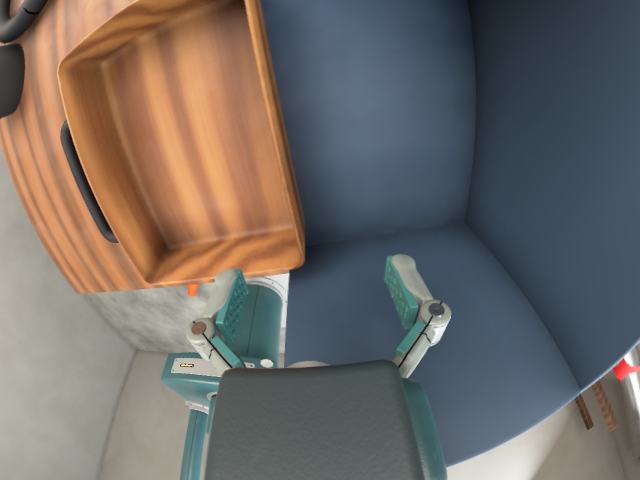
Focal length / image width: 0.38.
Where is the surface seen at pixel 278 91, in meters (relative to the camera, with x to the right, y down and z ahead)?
(-0.032, -0.113, 0.160)

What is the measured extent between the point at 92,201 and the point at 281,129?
19.0 centimetres

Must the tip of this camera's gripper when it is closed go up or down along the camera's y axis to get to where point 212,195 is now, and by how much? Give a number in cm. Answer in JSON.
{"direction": "up", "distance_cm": 5.7}

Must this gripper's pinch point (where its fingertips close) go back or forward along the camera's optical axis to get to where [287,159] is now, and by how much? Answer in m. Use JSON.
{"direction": "forward", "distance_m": 0.043}

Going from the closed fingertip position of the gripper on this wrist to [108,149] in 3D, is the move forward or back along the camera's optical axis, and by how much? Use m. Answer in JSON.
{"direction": "forward", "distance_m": 0.027}

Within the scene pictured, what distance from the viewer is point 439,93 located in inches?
6.35

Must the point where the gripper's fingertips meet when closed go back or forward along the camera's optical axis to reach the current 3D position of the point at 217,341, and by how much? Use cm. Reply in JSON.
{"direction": "back", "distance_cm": 4.0}

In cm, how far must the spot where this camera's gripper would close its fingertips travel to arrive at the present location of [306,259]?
10.9

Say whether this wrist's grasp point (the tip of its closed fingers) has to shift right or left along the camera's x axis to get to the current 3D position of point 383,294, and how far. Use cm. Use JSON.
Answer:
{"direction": "right", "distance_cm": 5.1}

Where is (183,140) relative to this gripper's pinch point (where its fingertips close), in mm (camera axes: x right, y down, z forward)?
(-114, -102, 55)

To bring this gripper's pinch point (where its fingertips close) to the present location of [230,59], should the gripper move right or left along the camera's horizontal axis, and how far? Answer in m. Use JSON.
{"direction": "left", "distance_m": 0.065}

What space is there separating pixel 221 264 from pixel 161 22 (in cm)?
21.7

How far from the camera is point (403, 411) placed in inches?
1.12

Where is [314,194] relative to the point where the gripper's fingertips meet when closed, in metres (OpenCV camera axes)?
(-0.002, -0.057, 0.094)

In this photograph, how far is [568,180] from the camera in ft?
0.29

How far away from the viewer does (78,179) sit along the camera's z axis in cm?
13.7

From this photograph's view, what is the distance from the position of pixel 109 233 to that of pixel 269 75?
8.03 inches

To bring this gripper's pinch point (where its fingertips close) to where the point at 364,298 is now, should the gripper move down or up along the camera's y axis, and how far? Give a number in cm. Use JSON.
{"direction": "down", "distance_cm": 2.8}

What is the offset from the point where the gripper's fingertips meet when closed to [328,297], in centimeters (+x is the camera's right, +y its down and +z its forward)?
(0.9, 2.8, 6.7)

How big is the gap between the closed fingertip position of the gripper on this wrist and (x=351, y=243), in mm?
124
